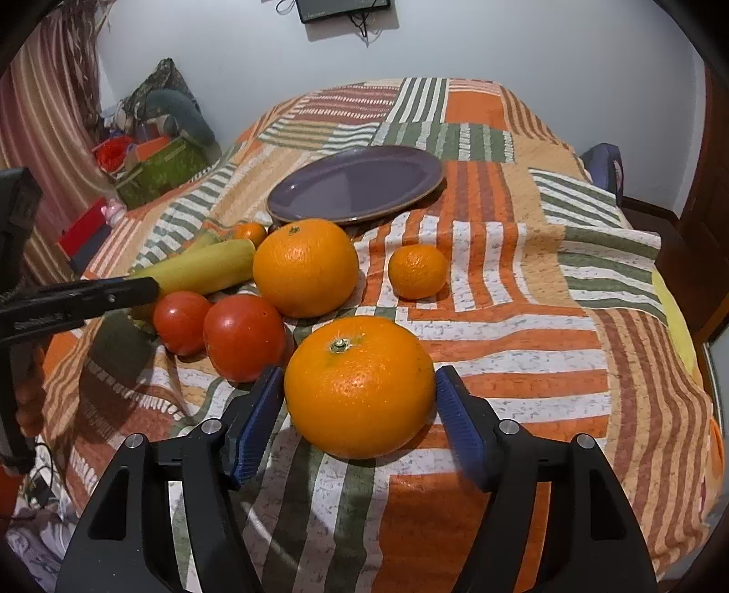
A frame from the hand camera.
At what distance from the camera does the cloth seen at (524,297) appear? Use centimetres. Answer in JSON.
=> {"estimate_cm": 15.6}
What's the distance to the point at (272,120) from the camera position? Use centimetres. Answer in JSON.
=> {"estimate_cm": 44.0}
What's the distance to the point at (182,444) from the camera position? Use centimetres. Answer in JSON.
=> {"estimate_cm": 6.2}
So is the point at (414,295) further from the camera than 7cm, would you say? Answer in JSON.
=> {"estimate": true}
